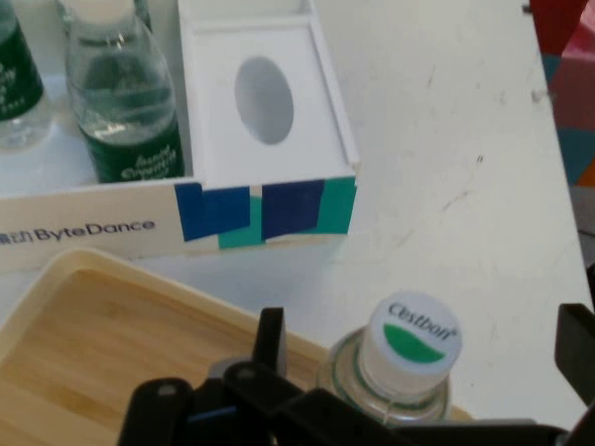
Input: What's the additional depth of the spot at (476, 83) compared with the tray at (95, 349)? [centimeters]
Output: around 16.6 cm
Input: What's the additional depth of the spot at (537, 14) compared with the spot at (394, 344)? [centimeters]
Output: around 67.7 cm
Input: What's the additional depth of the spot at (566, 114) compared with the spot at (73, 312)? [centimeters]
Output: around 62.8 cm
